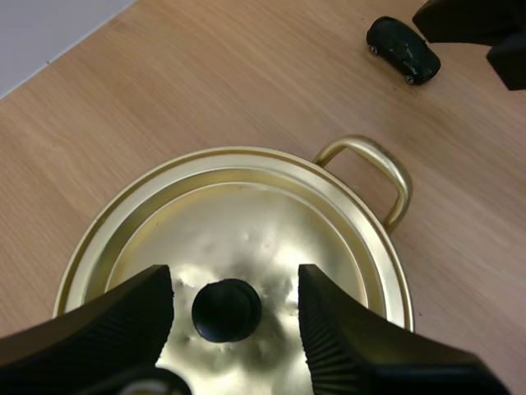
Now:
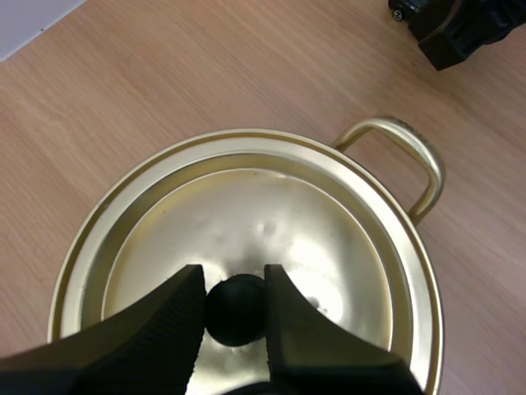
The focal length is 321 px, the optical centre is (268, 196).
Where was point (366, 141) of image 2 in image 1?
[351, 160]
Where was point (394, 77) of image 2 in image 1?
[377, 101]
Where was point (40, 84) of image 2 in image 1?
[45, 112]
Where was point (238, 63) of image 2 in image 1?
[230, 90]
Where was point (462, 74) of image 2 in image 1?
[440, 97]
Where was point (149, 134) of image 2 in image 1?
[147, 157]
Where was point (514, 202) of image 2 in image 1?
[492, 215]
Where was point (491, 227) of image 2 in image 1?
[472, 240]
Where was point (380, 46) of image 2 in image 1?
[363, 72]
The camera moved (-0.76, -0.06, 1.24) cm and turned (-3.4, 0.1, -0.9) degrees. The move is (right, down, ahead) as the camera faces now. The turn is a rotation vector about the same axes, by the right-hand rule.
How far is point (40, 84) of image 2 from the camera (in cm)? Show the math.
Same point in image 1: (45, 112)
Lens distortion: small
Corrected for the turn = (45, 112) rotated by (3.4, -0.1, 0.9) degrees = (42, 88)
Shift in y = 88 - 84 = 4 px, too small to triangulate
Depth by eye ≈ 25.8 cm
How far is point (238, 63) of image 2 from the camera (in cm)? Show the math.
Same point in image 1: (230, 90)
Lens distortion: small
Corrected for the turn = (230, 90) rotated by (3.4, -0.1, 0.9) degrees = (230, 68)
Shift in x = 230 - 238 = -8 px, too small to triangulate
Depth by eye ≈ 25.7 cm
